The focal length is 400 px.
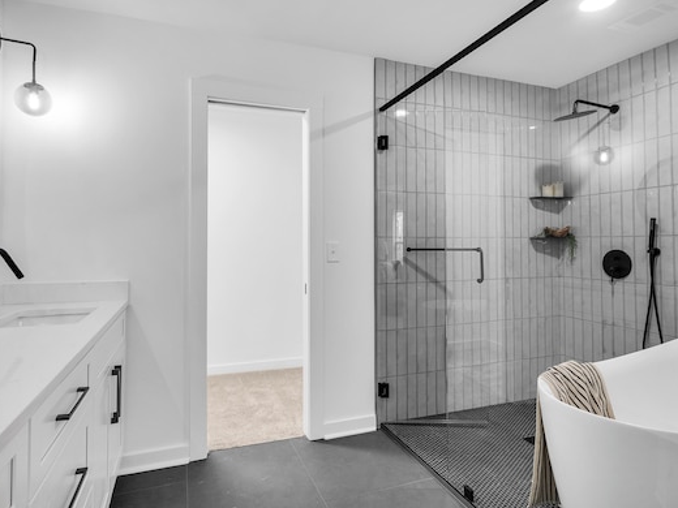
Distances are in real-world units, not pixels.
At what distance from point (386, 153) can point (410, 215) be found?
453mm

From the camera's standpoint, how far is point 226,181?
374 centimetres

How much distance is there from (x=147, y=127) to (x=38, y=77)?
564 mm

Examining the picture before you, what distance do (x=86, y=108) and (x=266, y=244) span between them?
2.07 metres

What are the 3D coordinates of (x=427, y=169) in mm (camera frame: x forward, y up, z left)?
(2429, 513, -532)

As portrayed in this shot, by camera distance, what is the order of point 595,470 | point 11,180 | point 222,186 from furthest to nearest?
point 222,186, point 11,180, point 595,470

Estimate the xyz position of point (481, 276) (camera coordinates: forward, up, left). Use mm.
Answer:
(2016, -112, -709)

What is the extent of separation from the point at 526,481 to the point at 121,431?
201cm

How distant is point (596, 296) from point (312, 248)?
4.93ft

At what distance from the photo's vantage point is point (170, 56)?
221 centimetres

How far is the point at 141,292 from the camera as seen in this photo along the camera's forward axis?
2.18 meters

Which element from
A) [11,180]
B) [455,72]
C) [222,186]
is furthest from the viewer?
[222,186]

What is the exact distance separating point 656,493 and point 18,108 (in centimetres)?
302

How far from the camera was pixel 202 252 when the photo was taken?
2.28 meters

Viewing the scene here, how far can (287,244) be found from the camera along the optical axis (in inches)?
157

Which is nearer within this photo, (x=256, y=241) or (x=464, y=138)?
(x=464, y=138)

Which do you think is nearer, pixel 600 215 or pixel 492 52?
pixel 600 215

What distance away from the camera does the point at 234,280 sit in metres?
3.82

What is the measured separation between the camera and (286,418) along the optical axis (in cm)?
284

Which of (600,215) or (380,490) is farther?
(380,490)

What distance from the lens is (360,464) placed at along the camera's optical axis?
226 centimetres

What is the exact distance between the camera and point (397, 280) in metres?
2.65

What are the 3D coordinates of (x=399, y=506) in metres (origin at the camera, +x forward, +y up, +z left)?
(1.90, -1.18, -0.28)
